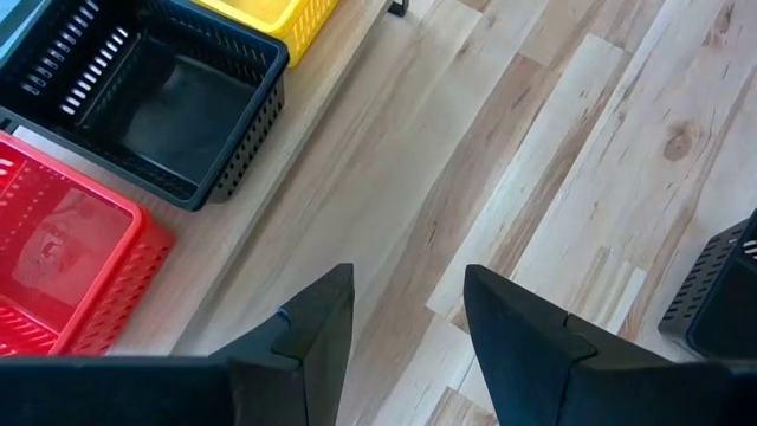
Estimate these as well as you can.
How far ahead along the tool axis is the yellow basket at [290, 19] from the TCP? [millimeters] 162 mm.
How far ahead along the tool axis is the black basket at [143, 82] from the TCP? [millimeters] 223 mm.
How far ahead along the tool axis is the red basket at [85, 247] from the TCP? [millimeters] 166 mm.
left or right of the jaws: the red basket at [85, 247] From what I can see, left.
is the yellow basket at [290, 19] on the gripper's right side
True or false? false
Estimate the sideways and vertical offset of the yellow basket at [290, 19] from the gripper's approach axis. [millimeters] To center the yellow basket at [290, 19] on the tool axis, the gripper moves 66 mm left and 89 mm up.
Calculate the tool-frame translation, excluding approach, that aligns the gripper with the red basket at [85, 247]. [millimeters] The in-plane displacement from the gripper axis to the red basket at [85, 247] amounts to 236 mm left and 66 mm down.
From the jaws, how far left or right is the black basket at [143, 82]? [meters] Roughly 0.200 m left for the black basket at [143, 82].
